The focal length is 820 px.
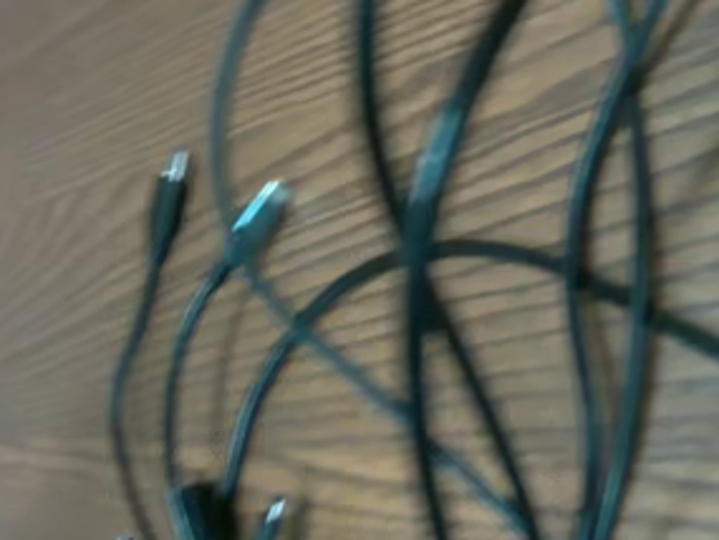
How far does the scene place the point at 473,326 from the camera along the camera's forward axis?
234mm

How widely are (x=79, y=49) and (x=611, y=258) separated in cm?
33.4

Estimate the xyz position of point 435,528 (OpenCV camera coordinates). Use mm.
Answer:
(23, 76, 236)

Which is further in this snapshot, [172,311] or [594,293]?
[172,311]

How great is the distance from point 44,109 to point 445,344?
314 mm

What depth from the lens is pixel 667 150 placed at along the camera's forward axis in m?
0.19

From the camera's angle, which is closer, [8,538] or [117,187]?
[117,187]

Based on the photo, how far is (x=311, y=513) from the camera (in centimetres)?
27.7

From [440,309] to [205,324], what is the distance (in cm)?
12.4

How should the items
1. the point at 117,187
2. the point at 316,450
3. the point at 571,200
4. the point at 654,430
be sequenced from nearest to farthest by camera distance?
the point at 654,430 < the point at 571,200 < the point at 316,450 < the point at 117,187

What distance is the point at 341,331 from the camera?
275 millimetres

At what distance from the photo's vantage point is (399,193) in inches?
10.29

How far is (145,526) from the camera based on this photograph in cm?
35.3

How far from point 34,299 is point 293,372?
8.57 inches

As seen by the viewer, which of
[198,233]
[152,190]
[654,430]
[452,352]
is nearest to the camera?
[654,430]

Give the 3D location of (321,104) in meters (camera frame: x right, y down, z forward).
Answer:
(-0.012, -0.058, 0.296)

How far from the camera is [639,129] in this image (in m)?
0.20

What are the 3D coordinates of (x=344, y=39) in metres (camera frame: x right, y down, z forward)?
(-0.004, -0.079, 0.291)

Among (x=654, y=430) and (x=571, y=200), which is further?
(x=571, y=200)

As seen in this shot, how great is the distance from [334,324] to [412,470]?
5.9 cm

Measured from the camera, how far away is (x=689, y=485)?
0.18 meters

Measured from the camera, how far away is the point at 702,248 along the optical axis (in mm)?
183

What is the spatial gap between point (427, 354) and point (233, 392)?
100mm
